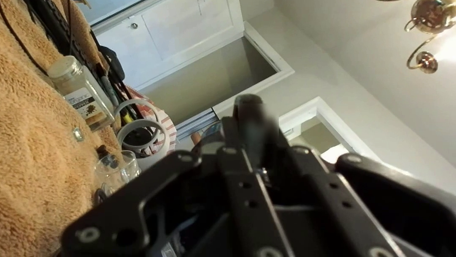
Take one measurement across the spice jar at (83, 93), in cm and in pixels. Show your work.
Real size ≈ 11.1 cm
Opposite edges: (57, 61), (109, 124)
Size in pixels = √((109 - 57)² + (124 - 61)²) = 82 px
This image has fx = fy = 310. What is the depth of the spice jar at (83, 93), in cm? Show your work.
Distance from the camera = focal length · real size / size in pixels = 310 · 11.1 / 82 = 42.0 cm
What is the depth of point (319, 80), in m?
3.465
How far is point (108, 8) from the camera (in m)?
3.653
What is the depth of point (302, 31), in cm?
395.0
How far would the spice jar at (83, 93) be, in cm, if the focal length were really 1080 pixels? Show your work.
Distance from the camera = focal length · real size / size in pixels = 1080 · 11.1 / 82 = 146.2 cm
